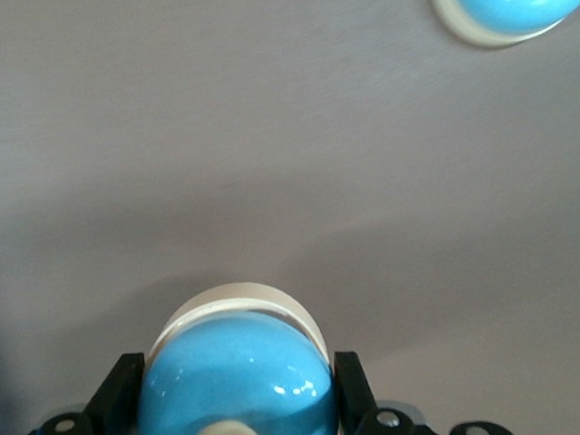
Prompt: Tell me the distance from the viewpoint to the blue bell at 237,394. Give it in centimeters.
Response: 11.8 centimeters.

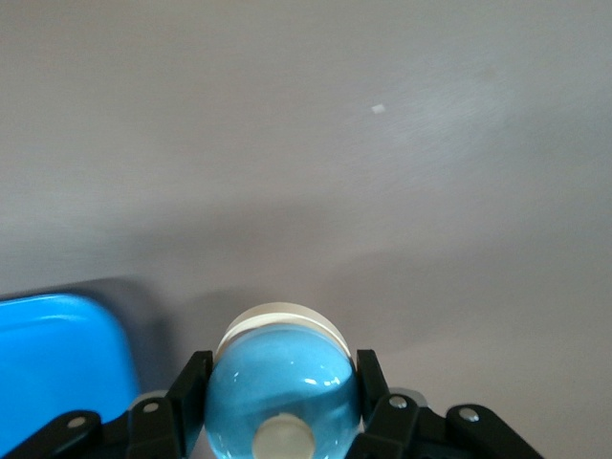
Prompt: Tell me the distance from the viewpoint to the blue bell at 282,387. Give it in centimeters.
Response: 12.0 centimeters.

